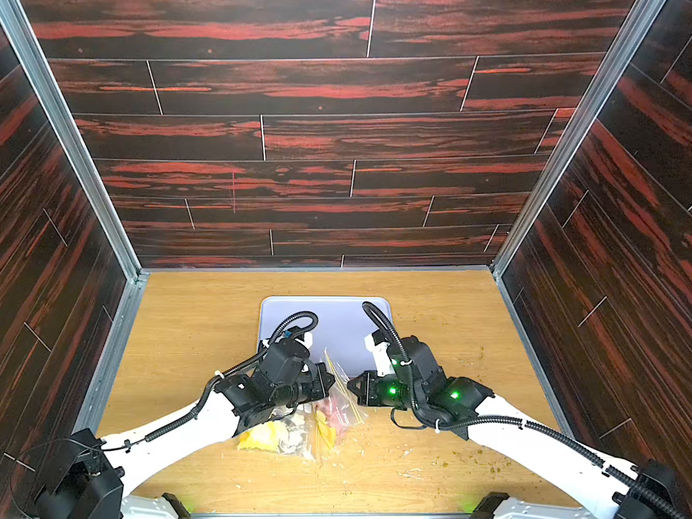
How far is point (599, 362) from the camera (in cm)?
83.8
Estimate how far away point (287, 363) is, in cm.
60.0
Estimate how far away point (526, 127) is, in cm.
89.1
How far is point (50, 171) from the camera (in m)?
0.851
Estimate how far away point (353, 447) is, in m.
0.871
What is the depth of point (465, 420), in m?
0.536
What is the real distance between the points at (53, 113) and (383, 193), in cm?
80.3
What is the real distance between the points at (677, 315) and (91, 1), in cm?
120.4
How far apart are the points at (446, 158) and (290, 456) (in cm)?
80.9
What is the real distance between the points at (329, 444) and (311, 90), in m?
0.777
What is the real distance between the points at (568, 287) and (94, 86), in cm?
118.2
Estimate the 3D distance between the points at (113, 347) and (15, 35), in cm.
72.9
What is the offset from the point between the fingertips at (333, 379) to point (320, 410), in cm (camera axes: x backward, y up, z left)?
-4.1, -7.6, 2.3
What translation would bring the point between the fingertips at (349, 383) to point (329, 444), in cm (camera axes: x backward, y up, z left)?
-5.7, -15.0, 3.7
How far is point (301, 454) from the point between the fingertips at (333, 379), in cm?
18.7
